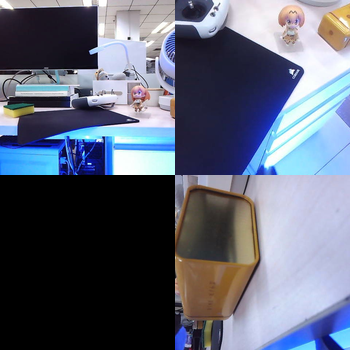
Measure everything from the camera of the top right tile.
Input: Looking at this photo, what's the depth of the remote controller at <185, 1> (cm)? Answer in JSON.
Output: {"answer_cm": 47.8}
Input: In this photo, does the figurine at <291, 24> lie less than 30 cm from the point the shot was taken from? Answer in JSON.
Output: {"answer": false}
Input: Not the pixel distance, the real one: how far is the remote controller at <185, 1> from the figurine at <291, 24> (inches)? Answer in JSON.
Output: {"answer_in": 8.8}
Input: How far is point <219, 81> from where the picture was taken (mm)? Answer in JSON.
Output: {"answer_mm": 442}
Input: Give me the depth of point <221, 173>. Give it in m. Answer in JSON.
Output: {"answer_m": 0.356}
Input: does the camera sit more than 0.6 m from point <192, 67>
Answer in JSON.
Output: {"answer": false}
